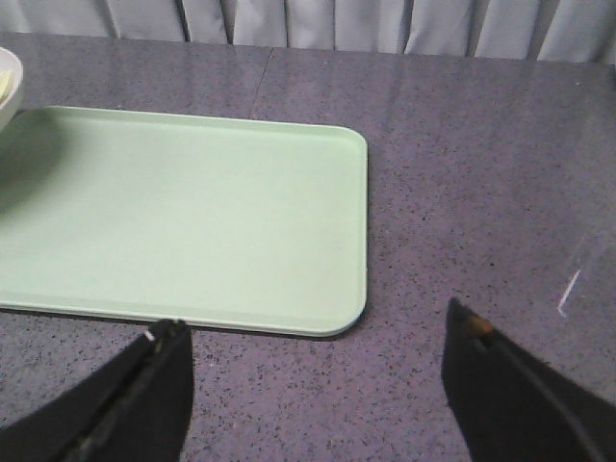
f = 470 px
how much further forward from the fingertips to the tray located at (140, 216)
About 11.3 in

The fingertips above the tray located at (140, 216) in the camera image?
No

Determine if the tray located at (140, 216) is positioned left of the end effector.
Yes

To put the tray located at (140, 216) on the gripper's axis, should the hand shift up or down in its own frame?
Down

